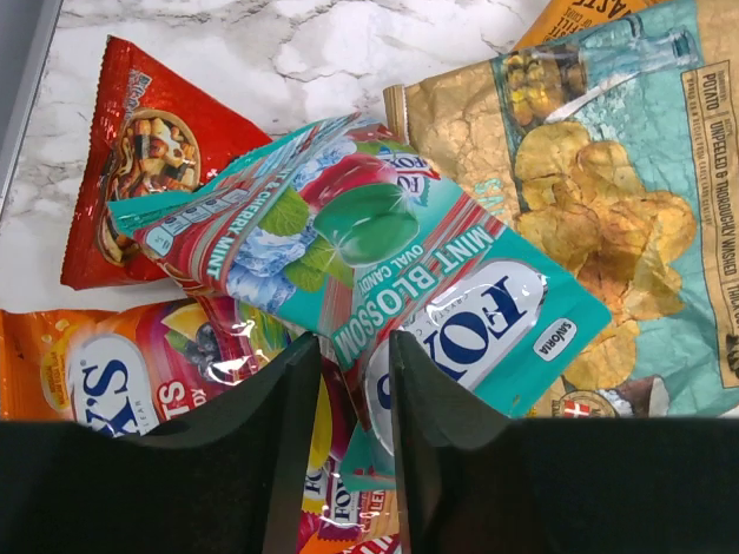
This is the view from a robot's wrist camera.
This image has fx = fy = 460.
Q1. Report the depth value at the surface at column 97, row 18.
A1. 11.0 inches

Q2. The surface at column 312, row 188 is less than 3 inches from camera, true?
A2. No

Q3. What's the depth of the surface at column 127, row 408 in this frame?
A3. 7.3 inches

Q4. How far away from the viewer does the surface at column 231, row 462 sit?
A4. 2.2 inches

